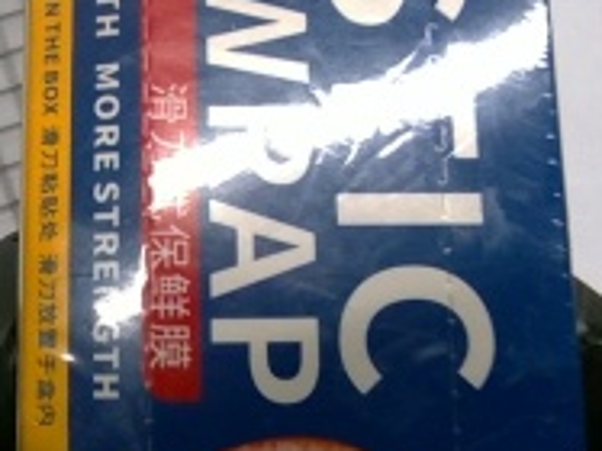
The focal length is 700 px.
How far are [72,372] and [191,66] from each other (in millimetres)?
32

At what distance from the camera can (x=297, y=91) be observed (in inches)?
2.79

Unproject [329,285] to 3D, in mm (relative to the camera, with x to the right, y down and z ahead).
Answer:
(3, 6, 68)

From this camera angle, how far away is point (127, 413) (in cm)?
6.3

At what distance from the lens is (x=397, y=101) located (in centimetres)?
7.2

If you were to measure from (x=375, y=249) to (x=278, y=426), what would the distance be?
19 mm

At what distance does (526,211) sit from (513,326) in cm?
1.1

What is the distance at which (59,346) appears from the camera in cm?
6.3

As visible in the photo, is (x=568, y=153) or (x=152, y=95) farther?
(x=568, y=153)

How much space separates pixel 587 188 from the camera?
0.955ft

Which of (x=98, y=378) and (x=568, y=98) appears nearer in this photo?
(x=98, y=378)

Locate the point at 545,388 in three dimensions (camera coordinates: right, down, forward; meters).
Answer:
(0.023, 0.015, 0.069)

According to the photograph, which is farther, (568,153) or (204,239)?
(568,153)

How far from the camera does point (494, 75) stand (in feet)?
0.24

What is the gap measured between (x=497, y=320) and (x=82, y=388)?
4.0 cm

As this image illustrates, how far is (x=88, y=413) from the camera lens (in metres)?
0.06

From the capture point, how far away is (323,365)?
0.217ft

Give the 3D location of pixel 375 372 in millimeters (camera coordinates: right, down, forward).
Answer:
(7, 14, 67)

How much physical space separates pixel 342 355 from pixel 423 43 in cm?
3.2

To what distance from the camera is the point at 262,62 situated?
7.1 centimetres

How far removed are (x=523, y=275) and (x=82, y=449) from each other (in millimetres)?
45
